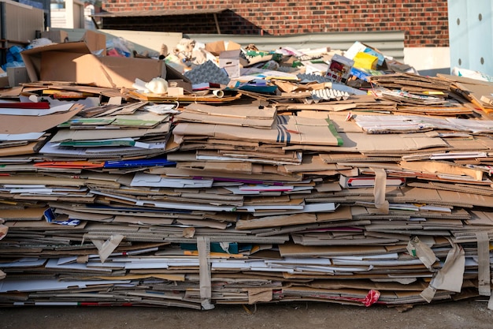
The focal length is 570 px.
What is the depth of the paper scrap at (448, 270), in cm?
367.4
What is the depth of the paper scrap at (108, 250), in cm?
365.6
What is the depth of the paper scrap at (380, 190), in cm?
358.8
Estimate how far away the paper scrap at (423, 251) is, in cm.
363.1
